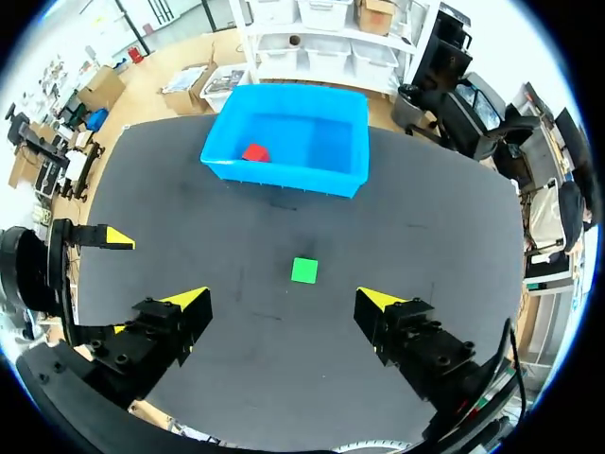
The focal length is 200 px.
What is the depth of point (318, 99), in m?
0.291
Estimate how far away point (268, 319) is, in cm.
25.5
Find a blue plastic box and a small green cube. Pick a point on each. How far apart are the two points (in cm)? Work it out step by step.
Blue plastic box: at (312, 128), depth ~ 32.5 cm
Small green cube: at (303, 269), depth ~ 24.2 cm
Difference across the image ~ 22.4 cm
Depth difference = 32.5 - 24.2 = 8.3 cm
Straight-line distance = sqrt(difference across the image**2 + depth difference**2) = sqrt(22.4**2 + 8.3**2) = 23.9 cm
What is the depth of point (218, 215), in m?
0.300
